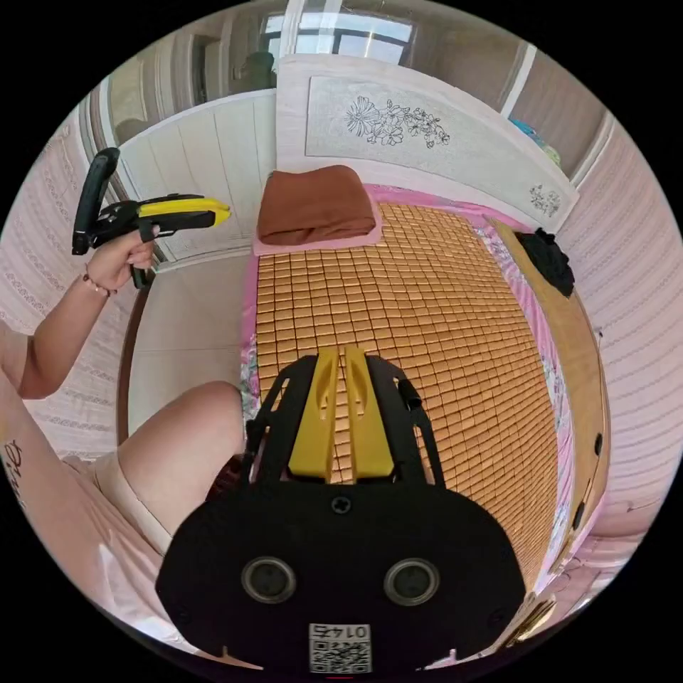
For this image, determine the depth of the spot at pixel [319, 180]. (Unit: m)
0.507 m or so.
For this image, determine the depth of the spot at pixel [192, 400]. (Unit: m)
0.321 m or so.
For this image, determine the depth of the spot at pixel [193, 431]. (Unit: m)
0.285 m or so.
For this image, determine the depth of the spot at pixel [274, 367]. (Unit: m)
0.425 m or so.
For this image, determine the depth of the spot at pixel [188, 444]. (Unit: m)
0.267 m or so.
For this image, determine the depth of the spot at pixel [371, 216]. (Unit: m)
0.474 m or so.
